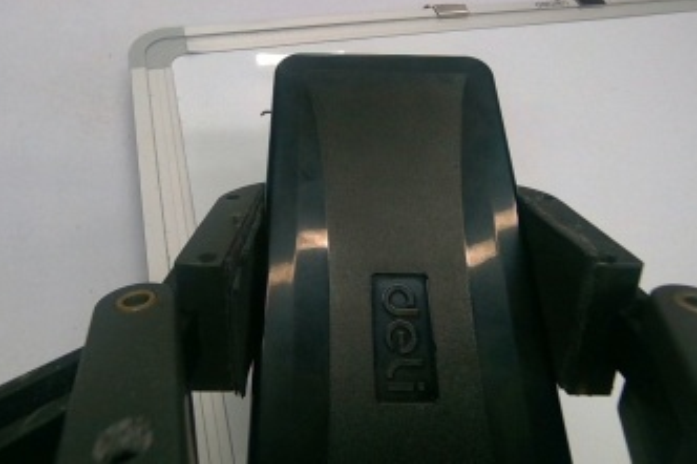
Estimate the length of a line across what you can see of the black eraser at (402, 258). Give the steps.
Real size ≈ 4.7 cm
Edge pixels: (265, 258), (519, 258)
Size in pixels = 519 − 265 = 254 px
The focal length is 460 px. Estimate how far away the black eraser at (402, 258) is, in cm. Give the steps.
Depth = focal length × real size ÷ size in pixels = 460 × 4.7 ÷ 254 = 8.5 cm
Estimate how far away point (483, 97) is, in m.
0.102
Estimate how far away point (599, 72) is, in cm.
23.7
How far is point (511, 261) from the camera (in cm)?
8.4
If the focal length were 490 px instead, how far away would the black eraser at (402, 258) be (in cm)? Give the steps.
Depth = focal length × real size ÷ size in pixels = 490 × 4.7 ÷ 254 = 9.1 cm
